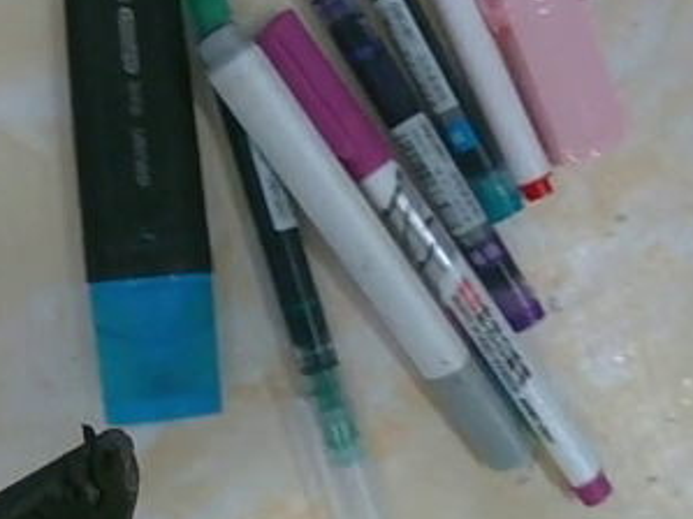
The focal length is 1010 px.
> Give me the width of the blue cap at (x=151, y=309), please.
Side to side, the width of the blue cap at (x=151, y=309) is about 2.6 centimeters.
> Along the viewing direction, how far away is the blue cap at (x=151, y=309)?
Measured from the camera, the blue cap at (x=151, y=309) is 21.6 centimeters away.
> what is distance between the blue cap at (x=151, y=309) and the pen at (x=351, y=133)
The distance from the blue cap at (x=151, y=309) to the pen at (x=351, y=133) is 5.9 centimeters.
